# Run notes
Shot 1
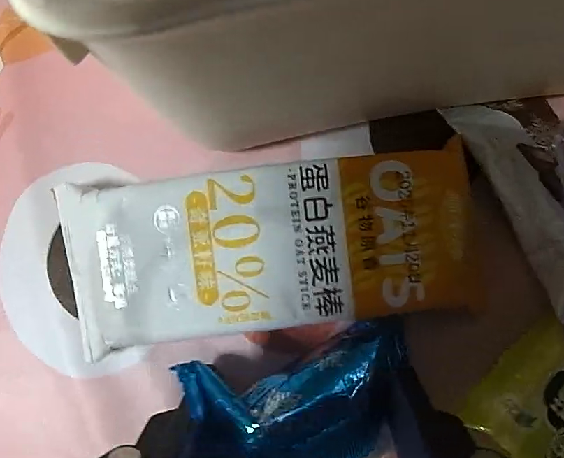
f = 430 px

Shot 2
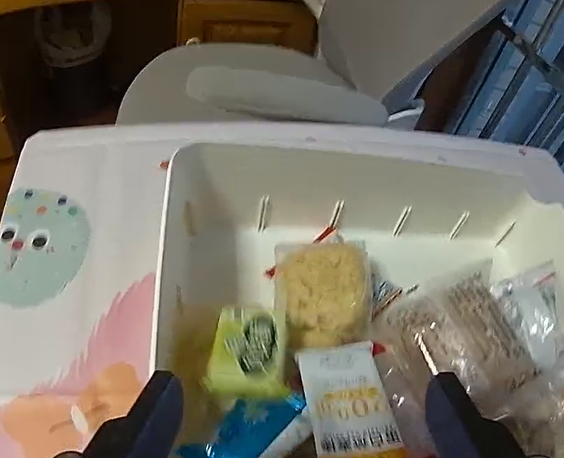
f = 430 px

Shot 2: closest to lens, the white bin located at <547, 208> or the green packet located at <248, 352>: green packet
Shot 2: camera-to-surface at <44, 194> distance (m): 0.34
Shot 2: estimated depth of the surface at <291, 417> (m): 0.21
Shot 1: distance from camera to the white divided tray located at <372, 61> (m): 0.08
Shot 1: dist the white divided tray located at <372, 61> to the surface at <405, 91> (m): 0.03
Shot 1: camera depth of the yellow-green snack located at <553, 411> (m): 0.11
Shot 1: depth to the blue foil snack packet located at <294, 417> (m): 0.10
